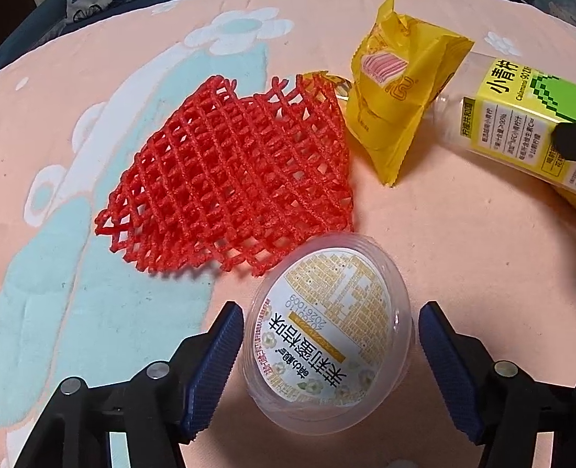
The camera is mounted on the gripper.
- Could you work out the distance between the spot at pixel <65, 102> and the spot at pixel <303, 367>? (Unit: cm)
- 31.9 cm.
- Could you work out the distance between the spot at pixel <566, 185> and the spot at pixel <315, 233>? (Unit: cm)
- 13.2 cm.
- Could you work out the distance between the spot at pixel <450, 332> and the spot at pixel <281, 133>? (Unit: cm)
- 11.8 cm.
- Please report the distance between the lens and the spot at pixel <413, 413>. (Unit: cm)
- 11.4 cm.
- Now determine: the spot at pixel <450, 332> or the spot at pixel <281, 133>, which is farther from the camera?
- The spot at pixel <281, 133>.
